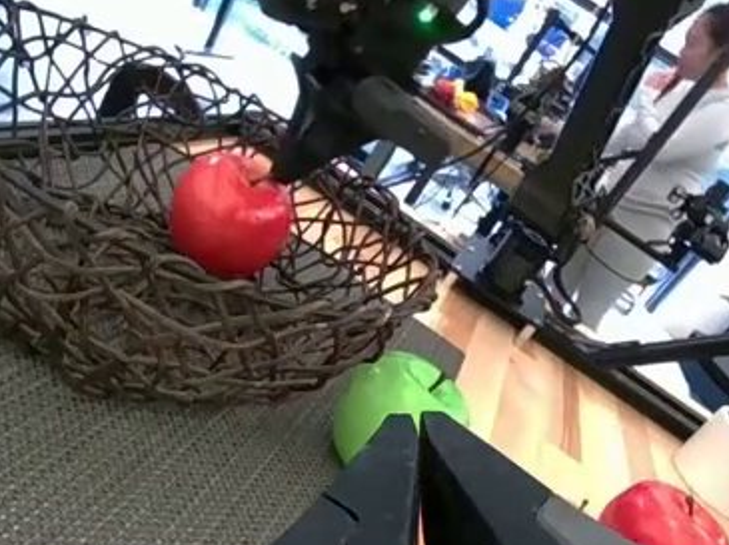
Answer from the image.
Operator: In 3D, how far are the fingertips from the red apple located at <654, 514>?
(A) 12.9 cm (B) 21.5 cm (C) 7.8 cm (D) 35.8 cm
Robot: D
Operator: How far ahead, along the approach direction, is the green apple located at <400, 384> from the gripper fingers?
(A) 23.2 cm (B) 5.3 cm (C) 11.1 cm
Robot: A
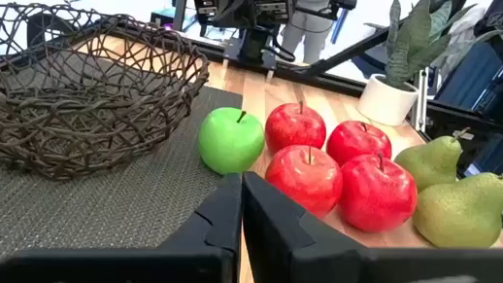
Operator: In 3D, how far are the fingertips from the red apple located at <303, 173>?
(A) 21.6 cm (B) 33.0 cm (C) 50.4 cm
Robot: A
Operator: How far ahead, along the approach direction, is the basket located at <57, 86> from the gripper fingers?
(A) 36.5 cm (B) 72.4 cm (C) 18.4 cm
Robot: A
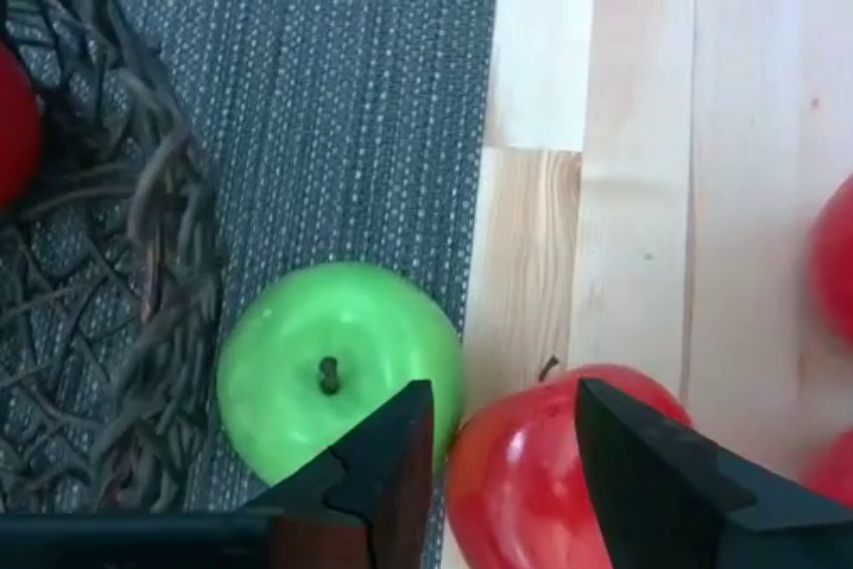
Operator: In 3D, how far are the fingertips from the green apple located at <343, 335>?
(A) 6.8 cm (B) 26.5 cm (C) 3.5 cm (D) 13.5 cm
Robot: A
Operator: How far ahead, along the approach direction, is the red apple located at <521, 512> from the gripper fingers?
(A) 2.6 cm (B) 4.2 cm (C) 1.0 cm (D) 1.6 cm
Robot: A
